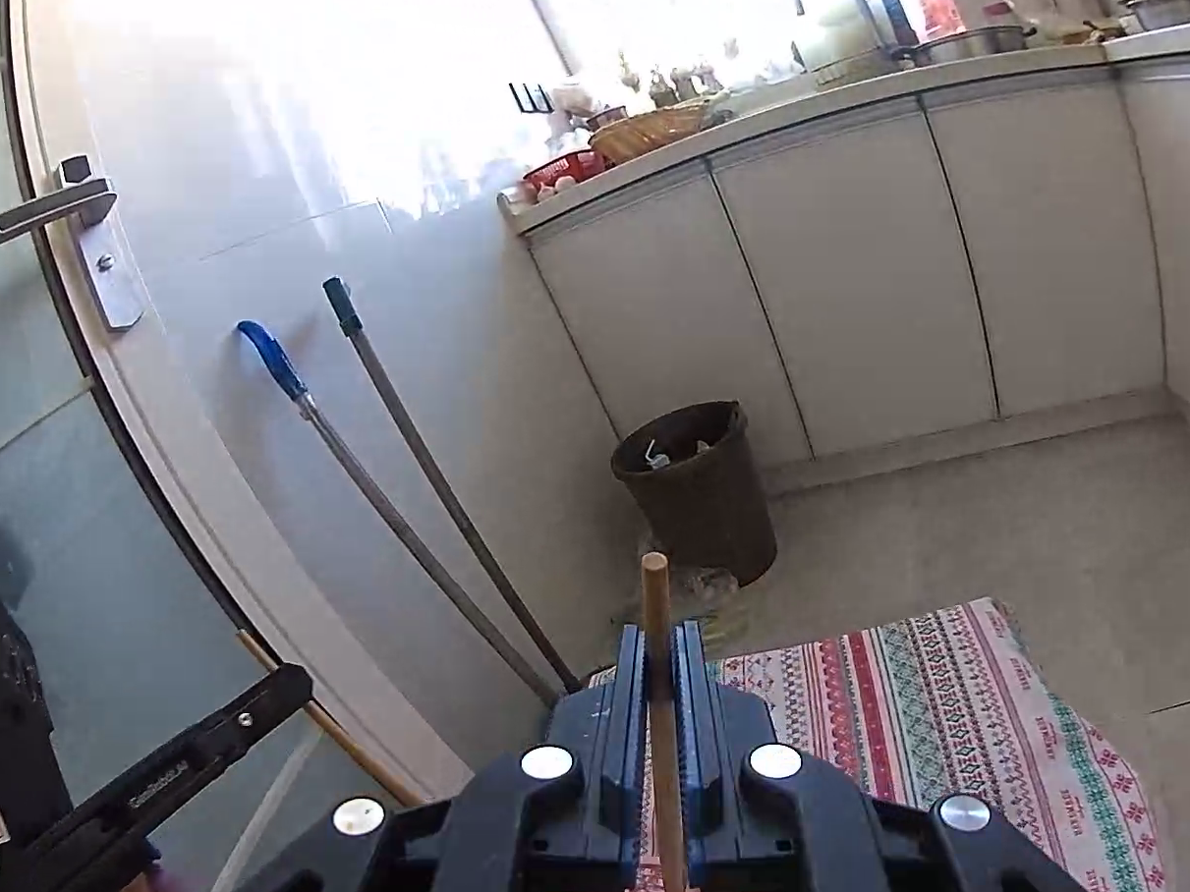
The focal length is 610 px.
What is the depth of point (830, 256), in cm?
100.3
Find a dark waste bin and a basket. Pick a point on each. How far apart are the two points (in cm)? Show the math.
Dark waste bin: at (707, 510), depth ≈ 104.6 cm
Basket: at (657, 129), depth ≈ 103.8 cm
Difference across the image ≈ 75.2 cm
Depth difference = 104.6 - 103.8 = 0.8 cm
Total distance = √(difference across the image² + depth difference²) = √(75.2² + 0.8²) = 75.2 cm
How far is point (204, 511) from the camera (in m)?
0.399
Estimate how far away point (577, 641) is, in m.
1.040
